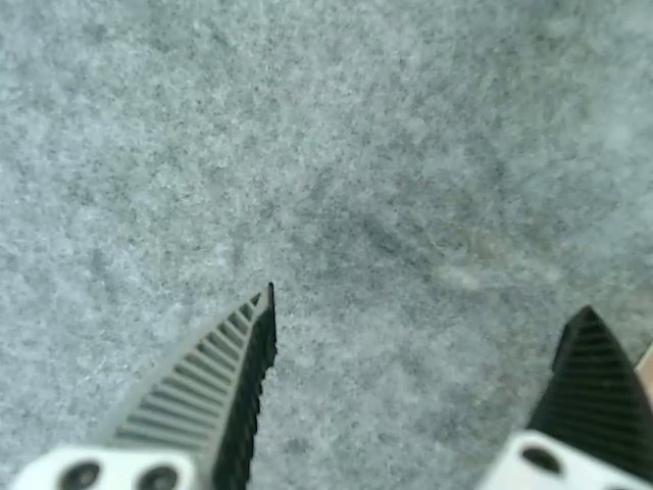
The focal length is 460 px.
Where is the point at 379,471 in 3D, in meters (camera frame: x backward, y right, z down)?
(-0.172, 0.020, 0.084)

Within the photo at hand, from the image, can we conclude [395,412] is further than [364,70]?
Yes

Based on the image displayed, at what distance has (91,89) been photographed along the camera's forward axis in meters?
0.135

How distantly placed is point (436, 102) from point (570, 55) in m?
0.042

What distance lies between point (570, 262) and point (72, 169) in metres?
0.162

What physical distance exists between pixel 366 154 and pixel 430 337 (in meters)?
0.066

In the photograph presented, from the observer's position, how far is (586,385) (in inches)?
3.48

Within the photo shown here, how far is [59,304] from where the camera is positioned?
15.0 centimetres

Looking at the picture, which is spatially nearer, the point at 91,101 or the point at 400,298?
the point at 91,101

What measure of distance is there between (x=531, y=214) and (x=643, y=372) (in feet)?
0.249

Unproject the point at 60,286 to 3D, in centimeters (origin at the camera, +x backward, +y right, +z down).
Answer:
(-14.9, -8.5, 1.3)

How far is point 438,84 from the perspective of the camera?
0.137 m

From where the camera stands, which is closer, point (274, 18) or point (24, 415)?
point (274, 18)

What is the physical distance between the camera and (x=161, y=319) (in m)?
0.153

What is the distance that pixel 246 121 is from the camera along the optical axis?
0.139m

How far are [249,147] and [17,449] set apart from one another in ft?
0.442

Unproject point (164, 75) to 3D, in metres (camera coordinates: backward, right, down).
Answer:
(-0.135, -0.046, -0.050)

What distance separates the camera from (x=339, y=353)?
6.26 inches

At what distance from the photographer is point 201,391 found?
0.088 metres

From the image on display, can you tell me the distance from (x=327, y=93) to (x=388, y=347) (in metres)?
0.086

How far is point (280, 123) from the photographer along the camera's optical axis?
5.50 inches
